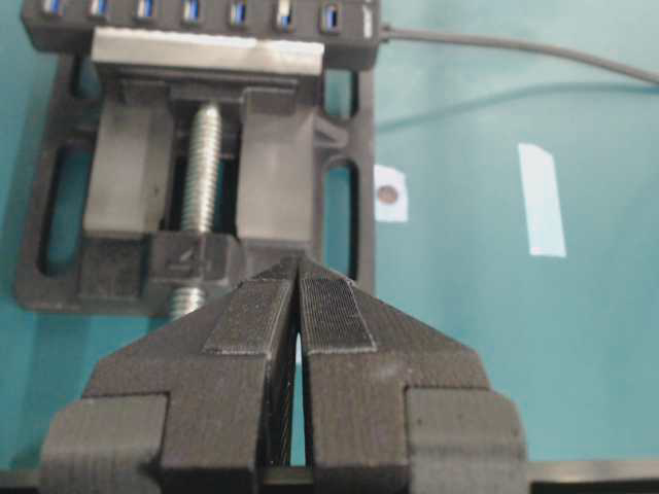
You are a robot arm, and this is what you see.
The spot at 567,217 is 0 millimeters above the table.
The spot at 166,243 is 47 millimeters above the table.
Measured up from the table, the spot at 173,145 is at 21 millimeters.
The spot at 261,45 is 54 millimeters above the table.
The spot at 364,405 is 216 millimeters above the table.
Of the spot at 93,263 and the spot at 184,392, the spot at 184,392 is higher.
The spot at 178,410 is 215 millimeters above the table.
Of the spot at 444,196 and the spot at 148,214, the spot at 148,214 is higher.
